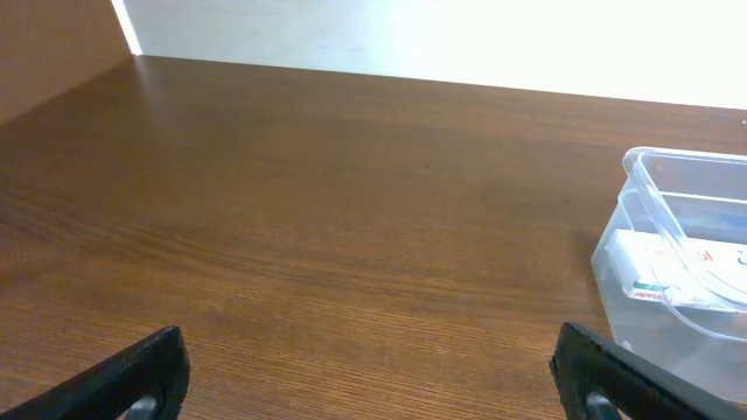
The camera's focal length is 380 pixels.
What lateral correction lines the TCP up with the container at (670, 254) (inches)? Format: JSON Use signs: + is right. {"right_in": 6.0}
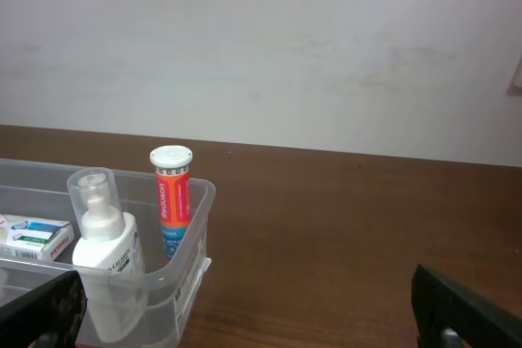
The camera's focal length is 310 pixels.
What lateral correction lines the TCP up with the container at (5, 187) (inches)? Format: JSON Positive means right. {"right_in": -10.2}
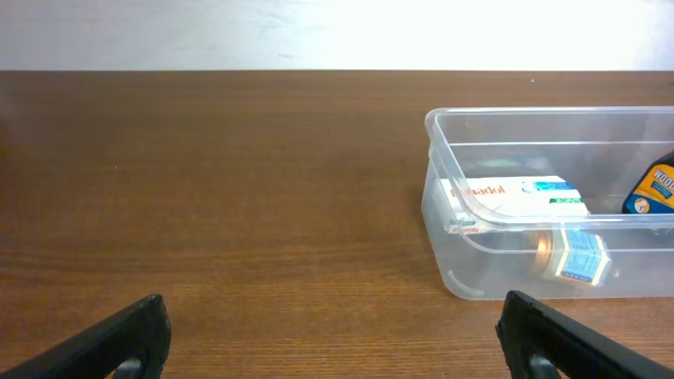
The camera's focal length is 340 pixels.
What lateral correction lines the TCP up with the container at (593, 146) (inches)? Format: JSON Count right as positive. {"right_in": 9.2}
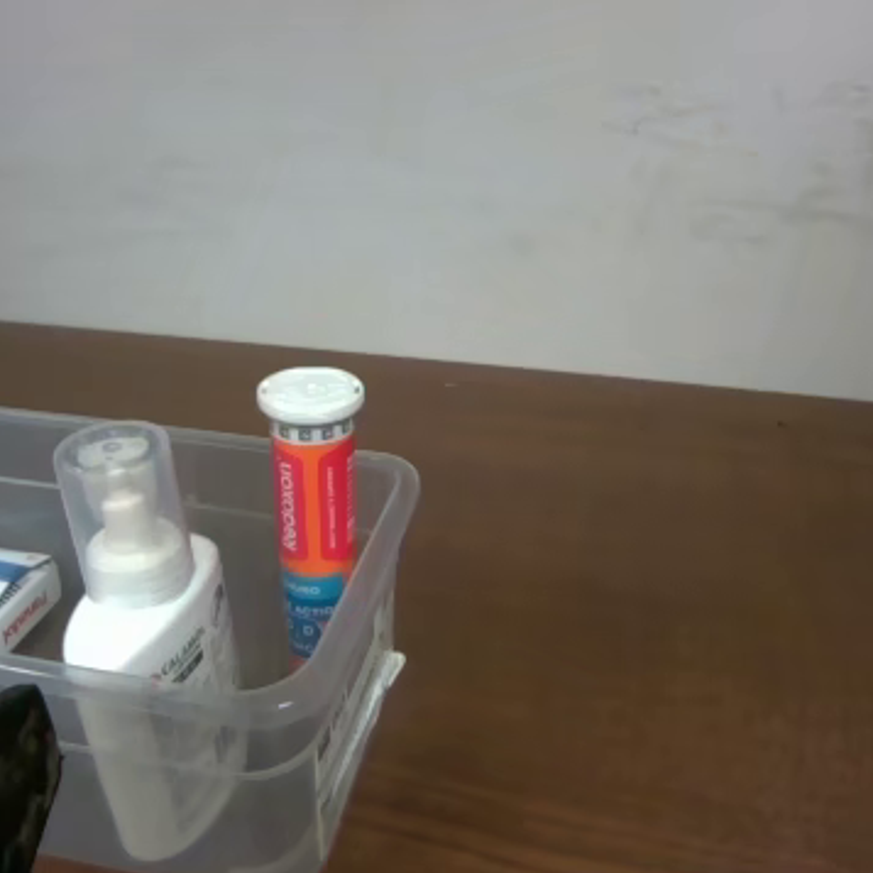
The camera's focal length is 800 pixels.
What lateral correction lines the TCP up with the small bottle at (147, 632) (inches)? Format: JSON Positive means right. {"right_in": -3.3}
